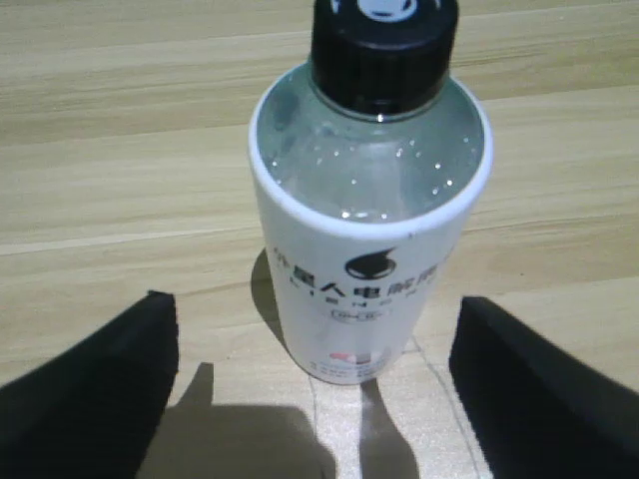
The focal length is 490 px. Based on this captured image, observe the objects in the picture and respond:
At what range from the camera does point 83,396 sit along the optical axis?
0.076 meters

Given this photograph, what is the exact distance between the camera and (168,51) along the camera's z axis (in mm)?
377

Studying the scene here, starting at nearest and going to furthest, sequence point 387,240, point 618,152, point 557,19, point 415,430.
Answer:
point 387,240
point 415,430
point 618,152
point 557,19

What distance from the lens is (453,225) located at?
127 millimetres

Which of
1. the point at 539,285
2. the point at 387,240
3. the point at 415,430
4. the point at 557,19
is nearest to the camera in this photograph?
the point at 387,240

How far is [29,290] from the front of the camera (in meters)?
0.273

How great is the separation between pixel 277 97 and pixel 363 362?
123 millimetres

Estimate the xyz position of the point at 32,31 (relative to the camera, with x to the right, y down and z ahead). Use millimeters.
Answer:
(-224, -150, 390)

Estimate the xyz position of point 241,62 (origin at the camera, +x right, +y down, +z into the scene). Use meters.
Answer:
(-0.057, -0.119, 0.369)

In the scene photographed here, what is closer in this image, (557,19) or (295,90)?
(295,90)

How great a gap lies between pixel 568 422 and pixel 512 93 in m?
0.318

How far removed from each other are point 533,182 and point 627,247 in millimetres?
63

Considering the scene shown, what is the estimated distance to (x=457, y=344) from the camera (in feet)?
0.398

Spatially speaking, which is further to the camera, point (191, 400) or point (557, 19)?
point (557, 19)

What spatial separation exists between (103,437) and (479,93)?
332 millimetres

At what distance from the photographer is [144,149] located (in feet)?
1.068

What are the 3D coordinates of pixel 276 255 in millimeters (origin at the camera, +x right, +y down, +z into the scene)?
(-13, 11, 153)

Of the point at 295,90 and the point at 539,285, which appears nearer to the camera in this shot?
the point at 295,90

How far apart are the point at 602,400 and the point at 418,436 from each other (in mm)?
173

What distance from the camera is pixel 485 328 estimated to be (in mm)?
104

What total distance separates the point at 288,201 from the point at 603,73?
33.6 cm

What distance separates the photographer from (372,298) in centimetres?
14.8

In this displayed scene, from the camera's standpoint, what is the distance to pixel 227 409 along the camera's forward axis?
239 mm
